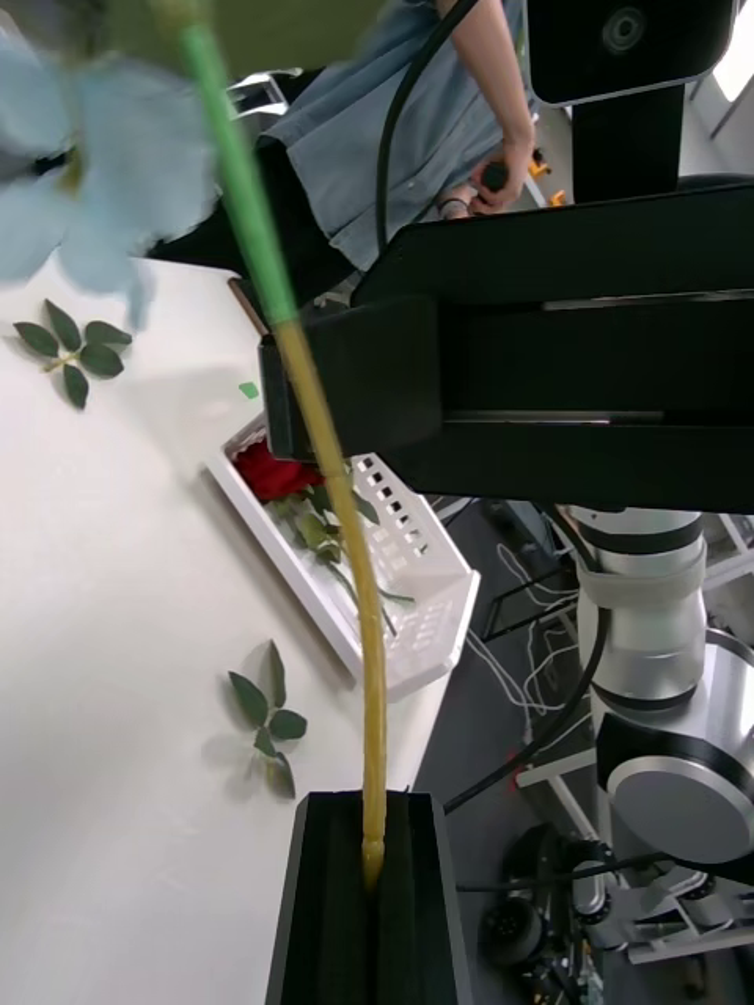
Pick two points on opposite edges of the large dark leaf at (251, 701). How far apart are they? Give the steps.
Physical span ≈ 5.1 cm
Endpoints: (238, 673), (263, 724)
Span in the image = √((263 − 238)² + (724 − 673)²) = 57 px
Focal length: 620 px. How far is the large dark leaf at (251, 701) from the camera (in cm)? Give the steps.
Depth = focal length × physical span ÷ span in the image = 620 × 5.1 ÷ 57 = 55.5 cm
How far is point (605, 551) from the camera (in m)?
0.325
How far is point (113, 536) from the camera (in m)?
0.534
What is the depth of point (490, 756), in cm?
260.4
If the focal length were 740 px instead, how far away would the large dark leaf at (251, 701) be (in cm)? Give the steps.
Depth = focal length × physical span ÷ span in the image = 740 × 5.1 ÷ 57 = 66.2 cm
